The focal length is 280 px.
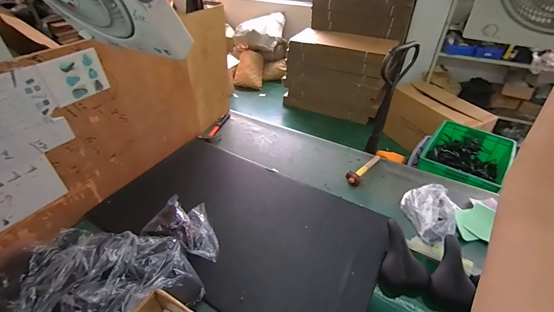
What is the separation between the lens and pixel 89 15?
0.507 m

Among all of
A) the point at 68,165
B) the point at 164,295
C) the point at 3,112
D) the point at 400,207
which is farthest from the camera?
the point at 400,207

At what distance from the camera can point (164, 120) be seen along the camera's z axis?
56.64 inches

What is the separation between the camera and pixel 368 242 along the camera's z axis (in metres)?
1.105

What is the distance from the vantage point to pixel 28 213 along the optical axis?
104.1cm

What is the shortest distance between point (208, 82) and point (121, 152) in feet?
2.023

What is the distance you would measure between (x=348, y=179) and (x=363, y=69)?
65.52 inches

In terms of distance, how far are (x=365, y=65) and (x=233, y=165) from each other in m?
1.871

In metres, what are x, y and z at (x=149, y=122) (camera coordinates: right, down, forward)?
(-0.625, -0.162, 1.367)

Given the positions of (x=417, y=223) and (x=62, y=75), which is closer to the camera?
(x=62, y=75)

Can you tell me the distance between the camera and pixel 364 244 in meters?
1.094

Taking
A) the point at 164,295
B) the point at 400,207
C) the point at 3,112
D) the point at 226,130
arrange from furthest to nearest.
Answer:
the point at 226,130 > the point at 400,207 > the point at 3,112 > the point at 164,295

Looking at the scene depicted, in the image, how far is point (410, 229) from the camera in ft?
3.849

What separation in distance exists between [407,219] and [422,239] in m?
0.108

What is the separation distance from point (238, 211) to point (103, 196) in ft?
2.018

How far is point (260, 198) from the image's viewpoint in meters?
1.327

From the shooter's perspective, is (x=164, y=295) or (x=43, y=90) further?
(x=43, y=90)

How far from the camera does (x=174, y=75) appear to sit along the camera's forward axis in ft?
4.628

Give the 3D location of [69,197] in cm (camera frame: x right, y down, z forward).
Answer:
(-85.2, 17.2, 114.9)

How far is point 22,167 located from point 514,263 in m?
1.326

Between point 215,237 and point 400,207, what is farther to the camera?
point 400,207

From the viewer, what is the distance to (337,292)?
960 mm

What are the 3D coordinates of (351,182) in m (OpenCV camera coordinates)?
(0.367, 0.131, 1.373)
